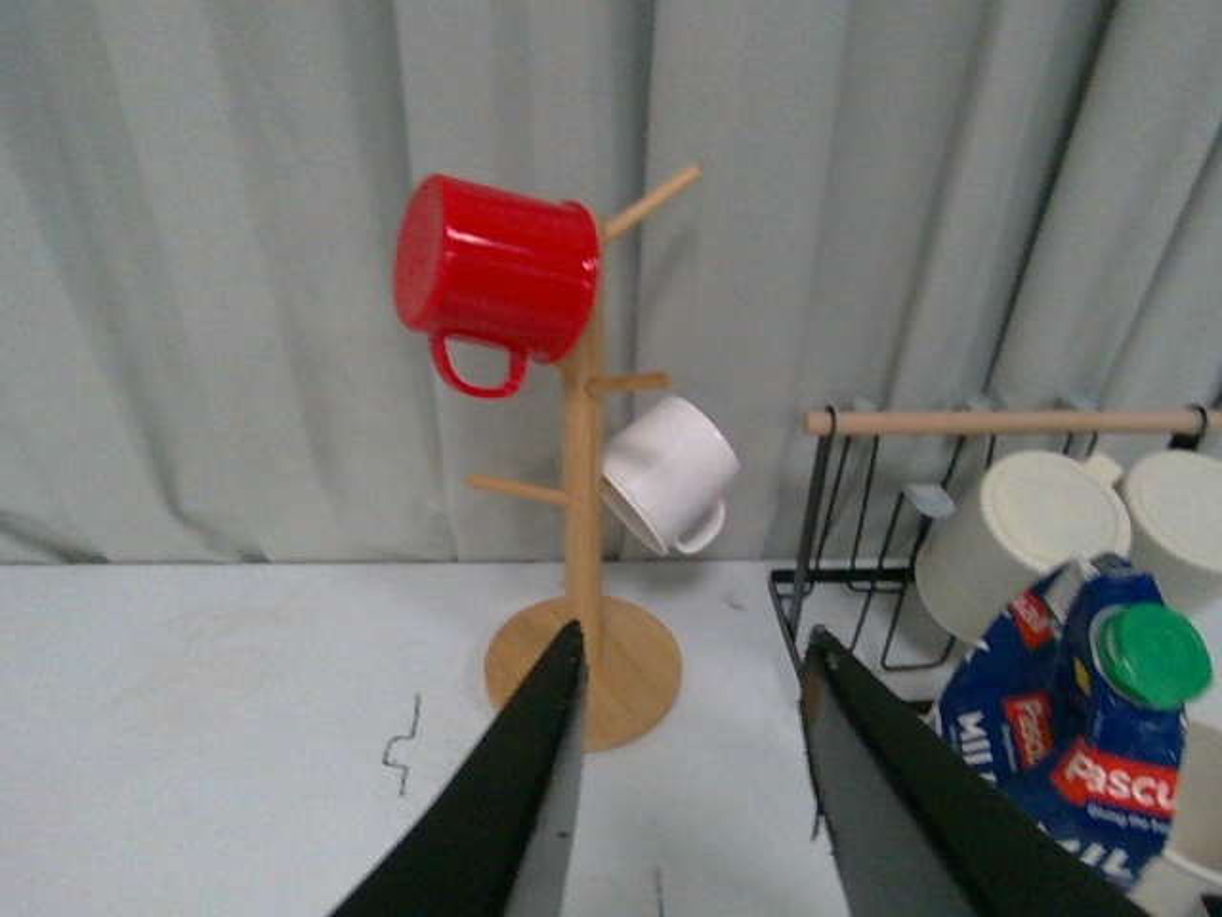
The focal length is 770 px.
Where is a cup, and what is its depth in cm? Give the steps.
Location: (669, 467)
Endpoints: (626, 525), (719, 432)
Apparent size = √((719 − 626)² + (525 − 432)²) = 132 px
True size ≈ 7.8 cm
Distance from the camera = focal length × true size / apparent size = 770 × 7.8 / 132 = 45.5 cm
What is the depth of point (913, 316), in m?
0.465
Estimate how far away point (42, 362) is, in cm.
44.9
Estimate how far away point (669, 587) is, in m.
0.569
